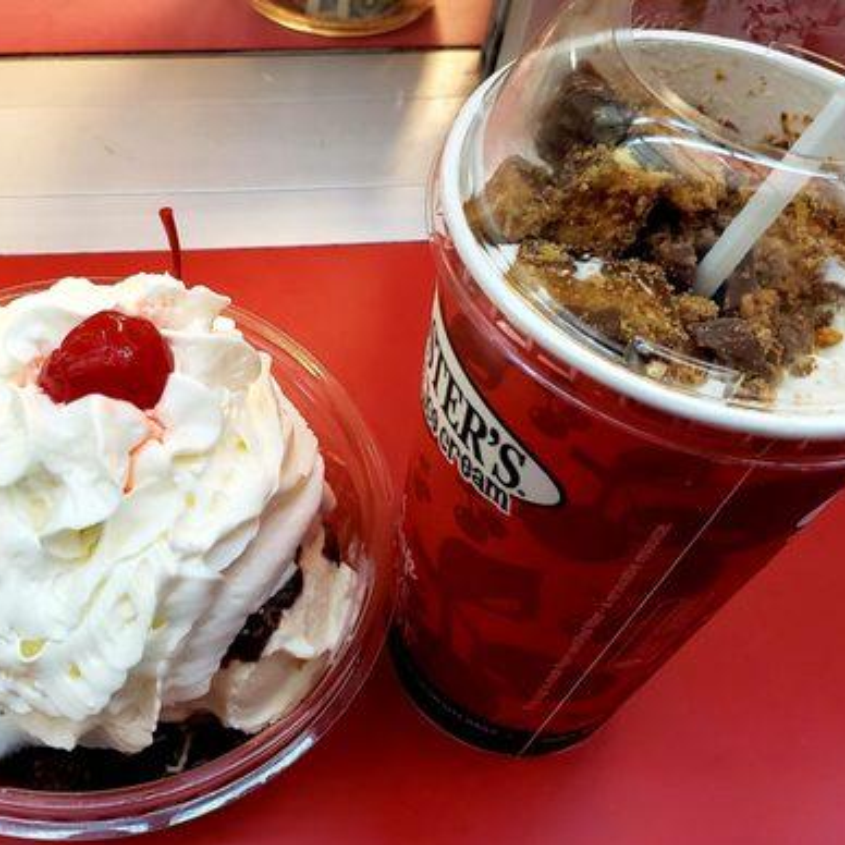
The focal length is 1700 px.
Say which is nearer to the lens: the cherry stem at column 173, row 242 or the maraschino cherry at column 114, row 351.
the maraschino cherry
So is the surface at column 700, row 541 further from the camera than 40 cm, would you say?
no
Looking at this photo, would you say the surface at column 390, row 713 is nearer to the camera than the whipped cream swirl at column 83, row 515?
no
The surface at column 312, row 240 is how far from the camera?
about 42.5 cm
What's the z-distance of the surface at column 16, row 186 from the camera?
about 43.5 cm
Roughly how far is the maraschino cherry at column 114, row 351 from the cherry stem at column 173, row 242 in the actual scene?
about 6.0 cm
